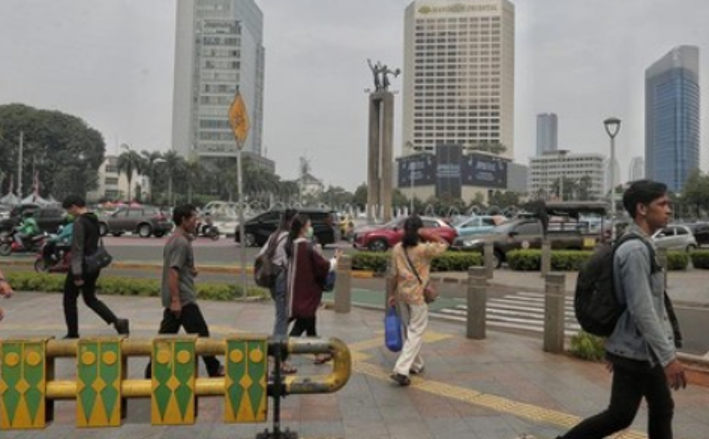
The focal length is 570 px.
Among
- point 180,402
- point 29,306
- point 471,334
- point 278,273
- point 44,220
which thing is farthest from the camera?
point 44,220

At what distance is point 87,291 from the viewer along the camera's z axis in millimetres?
6229

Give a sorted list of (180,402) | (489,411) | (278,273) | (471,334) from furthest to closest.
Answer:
(471,334)
(278,273)
(489,411)
(180,402)

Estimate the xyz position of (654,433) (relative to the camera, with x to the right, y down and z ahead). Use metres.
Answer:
(1.65, 1.20, 3.28)

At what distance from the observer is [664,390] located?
3.26m

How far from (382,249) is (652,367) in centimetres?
1949

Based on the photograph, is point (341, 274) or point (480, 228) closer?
point (341, 274)

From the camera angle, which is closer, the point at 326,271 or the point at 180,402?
the point at 180,402

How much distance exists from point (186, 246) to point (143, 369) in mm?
1620

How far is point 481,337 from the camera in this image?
789 cm

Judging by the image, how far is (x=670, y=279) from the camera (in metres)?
17.5

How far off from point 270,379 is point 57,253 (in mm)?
13697

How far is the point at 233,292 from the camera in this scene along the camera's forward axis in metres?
11.2

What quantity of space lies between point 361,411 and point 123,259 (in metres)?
14.7

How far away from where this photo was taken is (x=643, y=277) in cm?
318

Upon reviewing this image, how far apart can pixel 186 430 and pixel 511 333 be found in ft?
19.9

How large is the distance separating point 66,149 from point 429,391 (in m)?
77.5

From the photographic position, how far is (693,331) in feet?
31.8

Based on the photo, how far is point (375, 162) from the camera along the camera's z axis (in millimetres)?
36314

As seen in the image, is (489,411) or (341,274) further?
(341,274)

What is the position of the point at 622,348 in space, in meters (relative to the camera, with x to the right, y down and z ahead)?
(1.47, 0.72, 3.26)

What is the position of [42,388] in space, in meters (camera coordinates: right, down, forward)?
(-1.62, 0.88, 2.77)

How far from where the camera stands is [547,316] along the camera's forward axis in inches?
290
